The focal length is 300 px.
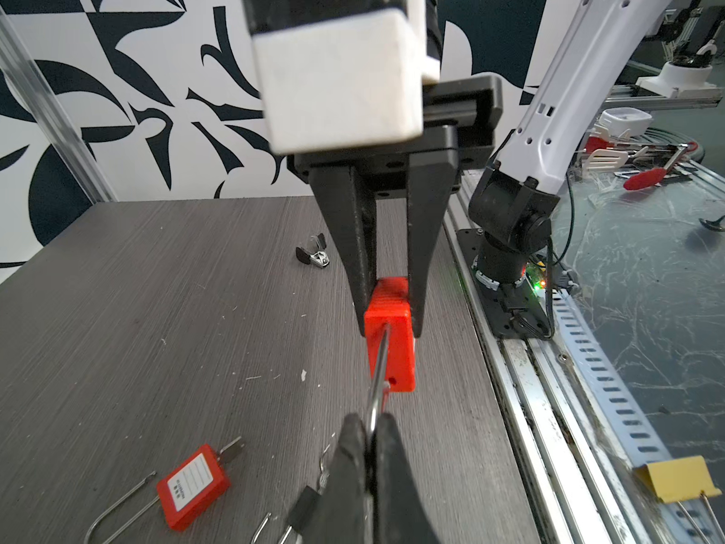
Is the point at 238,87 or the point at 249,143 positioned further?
the point at 249,143

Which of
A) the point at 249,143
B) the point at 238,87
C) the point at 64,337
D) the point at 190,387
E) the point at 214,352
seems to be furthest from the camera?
the point at 249,143

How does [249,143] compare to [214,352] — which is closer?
[214,352]

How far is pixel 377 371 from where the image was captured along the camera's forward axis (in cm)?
10.5

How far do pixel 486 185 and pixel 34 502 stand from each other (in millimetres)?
526

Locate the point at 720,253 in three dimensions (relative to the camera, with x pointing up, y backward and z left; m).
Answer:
(0.026, -0.449, -0.542)

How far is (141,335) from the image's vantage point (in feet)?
1.324

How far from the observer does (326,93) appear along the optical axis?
2.60 inches

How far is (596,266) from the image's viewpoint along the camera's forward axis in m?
0.445

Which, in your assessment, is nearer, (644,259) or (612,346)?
(612,346)

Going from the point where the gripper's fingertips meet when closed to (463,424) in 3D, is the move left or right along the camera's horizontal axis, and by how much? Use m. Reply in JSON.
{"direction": "right", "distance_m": 0.102}

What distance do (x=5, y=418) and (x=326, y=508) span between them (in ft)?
1.551

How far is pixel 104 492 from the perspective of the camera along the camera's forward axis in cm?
28.4

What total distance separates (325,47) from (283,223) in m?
0.526

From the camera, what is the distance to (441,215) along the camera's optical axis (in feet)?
0.413

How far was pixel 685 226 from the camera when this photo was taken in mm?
496

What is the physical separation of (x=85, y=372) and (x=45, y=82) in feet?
1.751

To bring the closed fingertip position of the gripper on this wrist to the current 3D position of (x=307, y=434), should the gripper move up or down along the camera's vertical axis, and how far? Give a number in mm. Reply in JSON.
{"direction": "down", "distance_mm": 103}

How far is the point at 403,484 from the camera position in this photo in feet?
0.223

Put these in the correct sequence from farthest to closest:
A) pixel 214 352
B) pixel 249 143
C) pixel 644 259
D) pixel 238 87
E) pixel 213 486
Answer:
1. pixel 249 143
2. pixel 238 87
3. pixel 644 259
4. pixel 214 352
5. pixel 213 486

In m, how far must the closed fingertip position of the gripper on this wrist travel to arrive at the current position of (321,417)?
0.247

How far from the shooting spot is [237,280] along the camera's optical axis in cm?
46.6

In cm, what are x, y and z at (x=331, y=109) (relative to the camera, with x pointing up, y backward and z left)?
(3.5, -6.8, 0.7)

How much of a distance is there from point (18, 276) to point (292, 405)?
521 millimetres

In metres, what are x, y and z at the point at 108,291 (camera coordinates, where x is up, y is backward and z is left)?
(-0.026, -0.464, 0.381)

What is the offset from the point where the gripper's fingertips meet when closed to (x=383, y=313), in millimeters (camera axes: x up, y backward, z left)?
(31, -37, -9)

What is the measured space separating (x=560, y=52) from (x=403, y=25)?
0.331m
